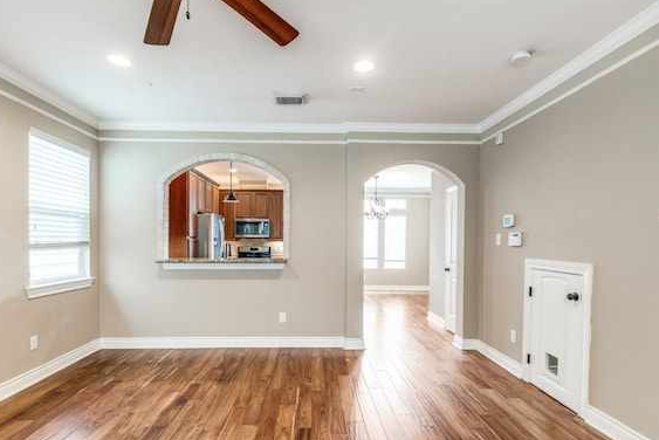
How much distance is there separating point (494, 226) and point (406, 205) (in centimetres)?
524

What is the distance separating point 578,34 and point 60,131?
4.51m

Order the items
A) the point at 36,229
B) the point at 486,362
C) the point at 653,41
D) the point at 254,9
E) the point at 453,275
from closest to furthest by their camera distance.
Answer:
the point at 254,9 → the point at 653,41 → the point at 36,229 → the point at 486,362 → the point at 453,275

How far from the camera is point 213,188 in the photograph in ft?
23.3

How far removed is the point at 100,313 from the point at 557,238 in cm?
484

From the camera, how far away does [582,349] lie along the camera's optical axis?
266cm

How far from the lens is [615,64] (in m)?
2.45

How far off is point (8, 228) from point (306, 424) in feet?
9.46

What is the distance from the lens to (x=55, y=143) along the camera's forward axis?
11.3 ft

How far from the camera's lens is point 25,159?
3032 mm

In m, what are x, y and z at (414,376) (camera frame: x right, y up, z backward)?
(0.82, -1.52, -3.41)

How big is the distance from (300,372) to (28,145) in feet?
10.6

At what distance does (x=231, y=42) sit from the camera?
244 centimetres

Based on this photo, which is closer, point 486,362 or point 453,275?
point 486,362

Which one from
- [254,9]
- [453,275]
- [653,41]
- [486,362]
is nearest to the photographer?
[254,9]

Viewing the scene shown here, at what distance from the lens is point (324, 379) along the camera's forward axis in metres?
3.26

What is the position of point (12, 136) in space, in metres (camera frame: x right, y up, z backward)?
(-2.67, 0.70, -2.91)

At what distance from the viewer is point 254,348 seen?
4.17 m

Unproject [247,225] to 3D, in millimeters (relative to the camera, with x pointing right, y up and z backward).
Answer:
(-1829, -123, -7778)

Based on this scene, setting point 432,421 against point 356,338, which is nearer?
point 432,421

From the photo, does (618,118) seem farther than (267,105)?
No

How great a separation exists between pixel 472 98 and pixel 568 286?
1876 mm

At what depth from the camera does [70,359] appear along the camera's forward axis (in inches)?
141
